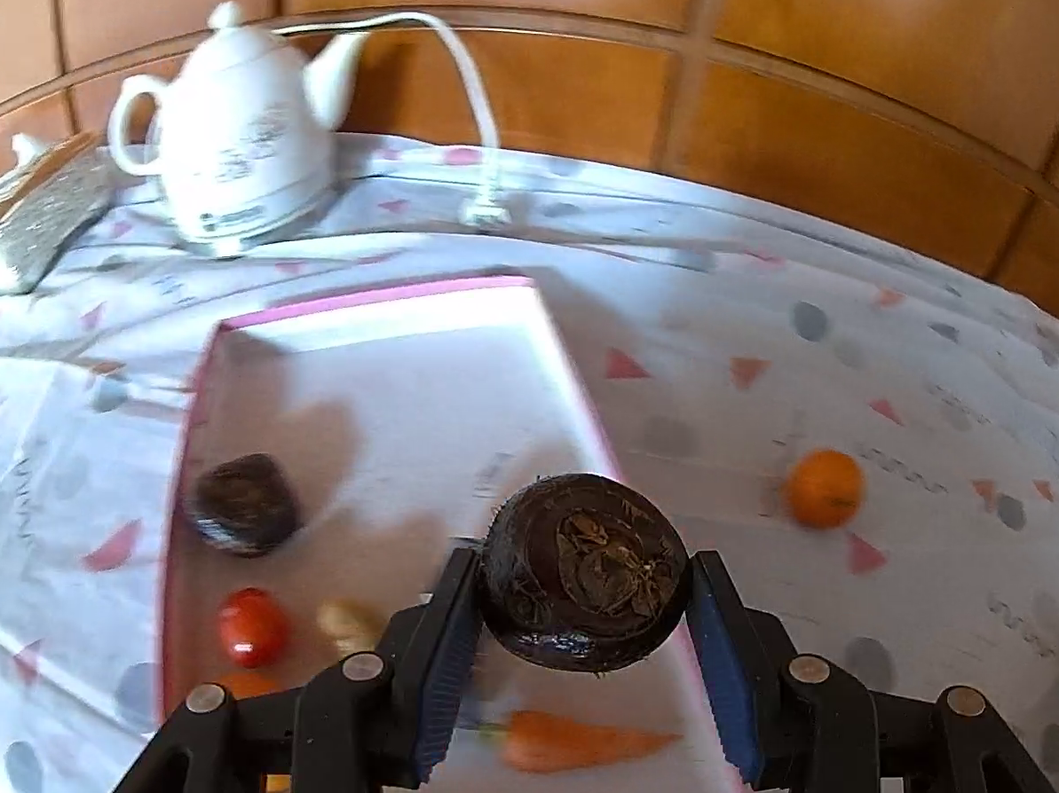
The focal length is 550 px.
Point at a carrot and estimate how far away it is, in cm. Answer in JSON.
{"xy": [584, 749], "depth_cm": 15.5}
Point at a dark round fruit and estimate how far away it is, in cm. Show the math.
Position in the image: (586, 576)
Edge pixels: (478, 574), (688, 574)
Span in the image = 688 - 478 = 210 px
True span ≈ 4.3 cm
Depth = focal length · true span / span in the image = 550 · 4.3 / 210 = 11.3 cm
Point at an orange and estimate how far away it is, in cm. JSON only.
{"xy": [825, 489], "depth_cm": 23.8}
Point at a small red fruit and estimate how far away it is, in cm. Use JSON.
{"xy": [253, 626], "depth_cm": 15.6}
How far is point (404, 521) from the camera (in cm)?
22.1
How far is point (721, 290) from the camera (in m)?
0.360
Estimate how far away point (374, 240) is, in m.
0.328
